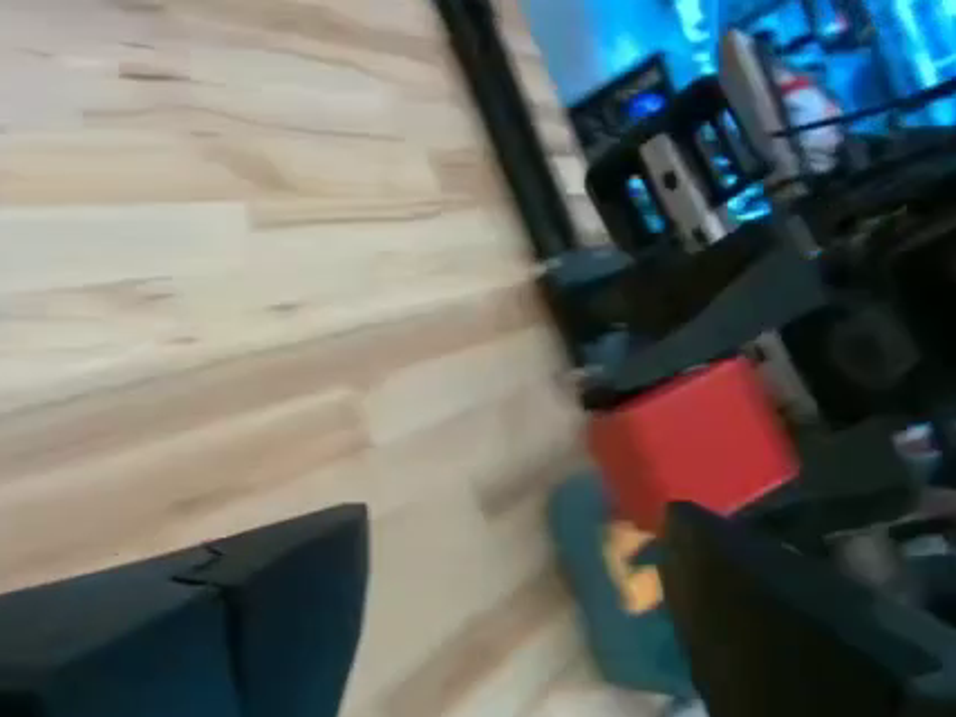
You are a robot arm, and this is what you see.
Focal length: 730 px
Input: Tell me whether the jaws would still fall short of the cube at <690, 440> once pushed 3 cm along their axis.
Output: Yes
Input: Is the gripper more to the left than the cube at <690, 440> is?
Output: Yes
